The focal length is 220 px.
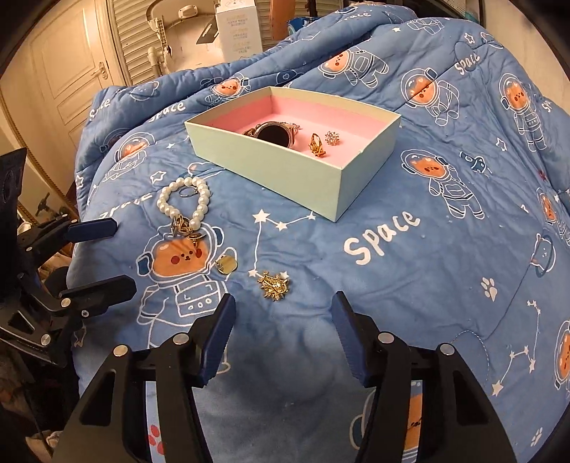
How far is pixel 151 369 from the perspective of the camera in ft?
0.187

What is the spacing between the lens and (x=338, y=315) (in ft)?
0.346

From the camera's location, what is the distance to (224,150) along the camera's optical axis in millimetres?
194

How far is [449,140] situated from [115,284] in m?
0.414

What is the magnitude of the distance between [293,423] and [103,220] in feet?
0.730

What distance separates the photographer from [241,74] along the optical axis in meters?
0.303

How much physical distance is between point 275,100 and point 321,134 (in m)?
0.105

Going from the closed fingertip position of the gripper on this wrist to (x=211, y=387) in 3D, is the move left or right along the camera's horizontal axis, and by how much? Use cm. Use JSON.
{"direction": "left", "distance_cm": 4.1}

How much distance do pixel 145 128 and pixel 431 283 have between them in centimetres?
42.1

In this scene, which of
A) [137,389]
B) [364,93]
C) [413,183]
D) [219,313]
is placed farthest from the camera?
[364,93]

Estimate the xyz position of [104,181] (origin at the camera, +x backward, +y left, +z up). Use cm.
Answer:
(-22.8, 26.1, 8.4)

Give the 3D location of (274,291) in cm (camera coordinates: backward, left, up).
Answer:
(-13.2, 0.6, -3.1)

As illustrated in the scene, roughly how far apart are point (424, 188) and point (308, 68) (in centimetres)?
30.3

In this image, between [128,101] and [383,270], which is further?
[128,101]

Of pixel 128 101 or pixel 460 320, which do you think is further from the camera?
pixel 128 101

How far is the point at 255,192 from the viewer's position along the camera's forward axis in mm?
189

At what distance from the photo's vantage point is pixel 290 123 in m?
0.270

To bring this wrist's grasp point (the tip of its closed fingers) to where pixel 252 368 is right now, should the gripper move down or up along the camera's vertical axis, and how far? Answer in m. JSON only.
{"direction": "down", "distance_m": 0.033}

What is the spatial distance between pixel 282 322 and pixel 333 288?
0.037m

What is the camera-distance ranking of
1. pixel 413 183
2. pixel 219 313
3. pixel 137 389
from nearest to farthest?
1. pixel 137 389
2. pixel 219 313
3. pixel 413 183

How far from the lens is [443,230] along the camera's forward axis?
14.8 cm

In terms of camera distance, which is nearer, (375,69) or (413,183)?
(413,183)

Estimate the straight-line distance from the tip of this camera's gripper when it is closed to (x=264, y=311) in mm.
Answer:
15

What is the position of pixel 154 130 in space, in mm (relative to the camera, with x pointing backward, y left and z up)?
(-274, 211, 176)

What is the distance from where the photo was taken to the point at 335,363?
4.06 inches

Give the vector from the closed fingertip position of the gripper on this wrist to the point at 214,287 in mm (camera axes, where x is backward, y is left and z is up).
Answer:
(-6, 47, 6)

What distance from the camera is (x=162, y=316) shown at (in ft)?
0.393
